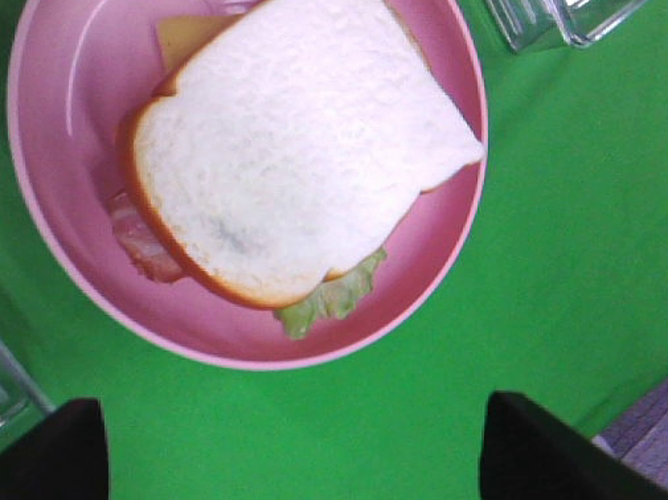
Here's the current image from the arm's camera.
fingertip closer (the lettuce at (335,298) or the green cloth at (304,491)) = The lettuce
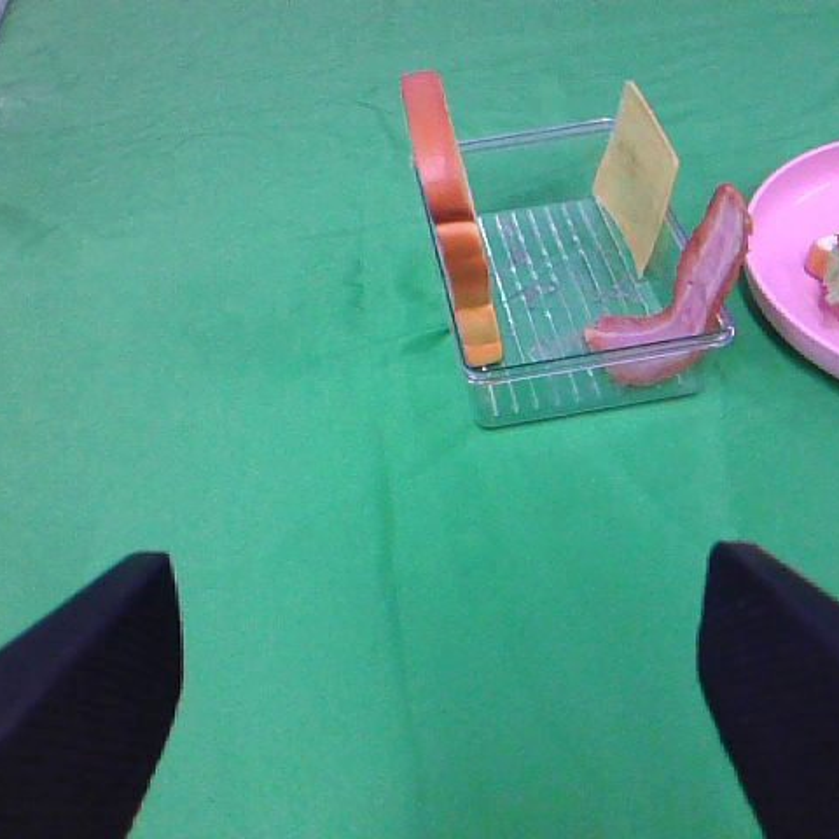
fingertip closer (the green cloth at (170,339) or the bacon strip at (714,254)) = The bacon strip
